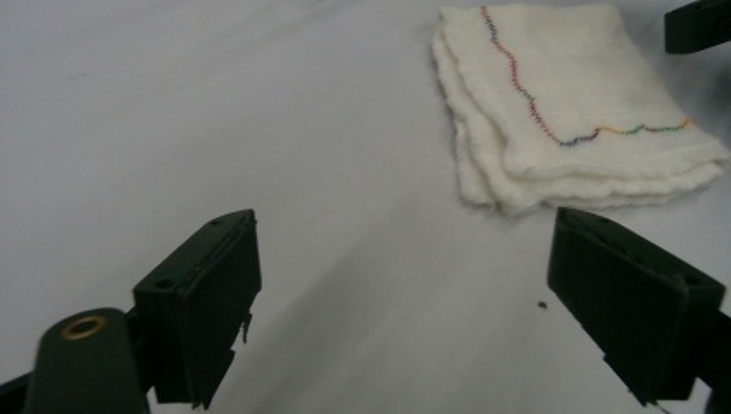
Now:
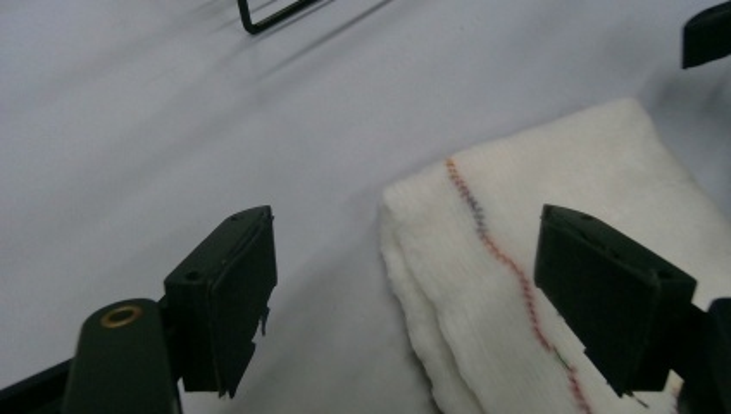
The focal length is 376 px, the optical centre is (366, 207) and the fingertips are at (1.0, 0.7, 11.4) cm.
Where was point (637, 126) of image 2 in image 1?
[611, 22]
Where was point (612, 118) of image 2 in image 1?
[595, 12]
